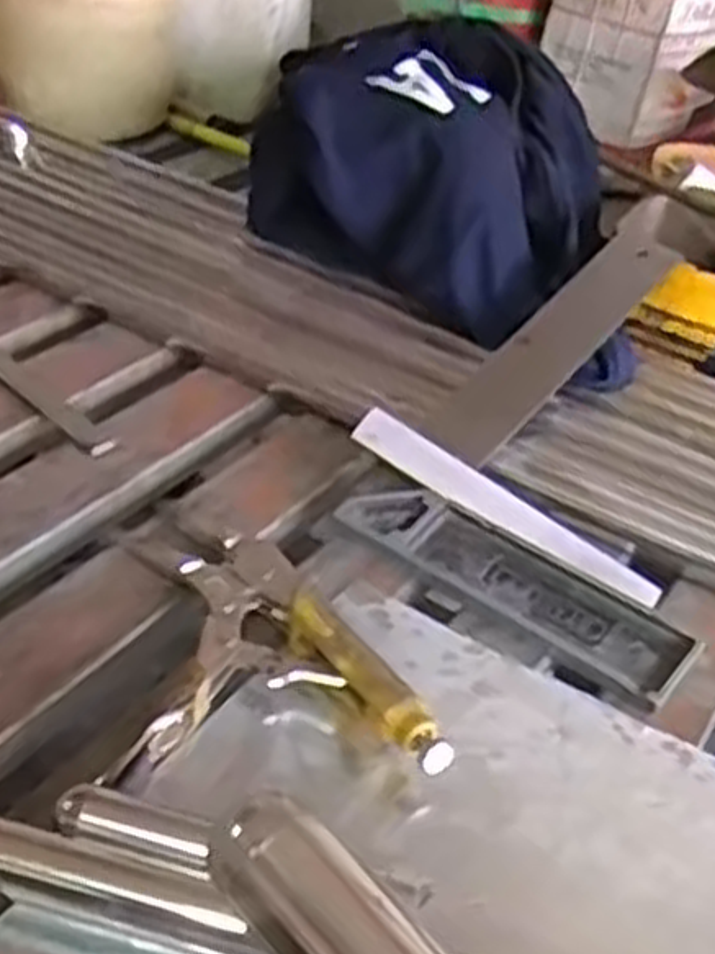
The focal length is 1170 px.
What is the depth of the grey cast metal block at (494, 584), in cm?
56.6
